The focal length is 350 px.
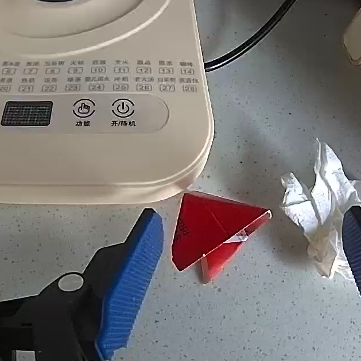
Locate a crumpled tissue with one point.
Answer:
[338,208]

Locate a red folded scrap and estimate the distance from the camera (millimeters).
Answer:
(212, 232), 133 millimeters

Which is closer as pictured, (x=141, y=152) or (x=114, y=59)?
(x=141, y=152)

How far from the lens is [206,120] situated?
0.514ft

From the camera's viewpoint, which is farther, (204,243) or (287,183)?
(287,183)

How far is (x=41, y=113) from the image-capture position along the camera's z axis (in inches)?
5.79

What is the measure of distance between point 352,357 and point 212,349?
69mm

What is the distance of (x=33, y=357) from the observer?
0.13 m

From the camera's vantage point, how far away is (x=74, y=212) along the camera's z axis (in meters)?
0.16

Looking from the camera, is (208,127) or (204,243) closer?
(204,243)

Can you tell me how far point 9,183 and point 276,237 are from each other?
0.12 meters

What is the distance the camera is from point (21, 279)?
0.462 feet

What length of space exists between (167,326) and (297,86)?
0.547 feet

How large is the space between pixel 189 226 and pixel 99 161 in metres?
0.04

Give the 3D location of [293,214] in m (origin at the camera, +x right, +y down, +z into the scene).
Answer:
(0.051, 0.016, 0.156)

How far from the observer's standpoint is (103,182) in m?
0.14

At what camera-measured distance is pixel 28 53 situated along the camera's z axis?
16.1 cm

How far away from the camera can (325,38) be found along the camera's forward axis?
24.8cm

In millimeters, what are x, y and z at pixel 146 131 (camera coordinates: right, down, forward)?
(-15, -20, 150)
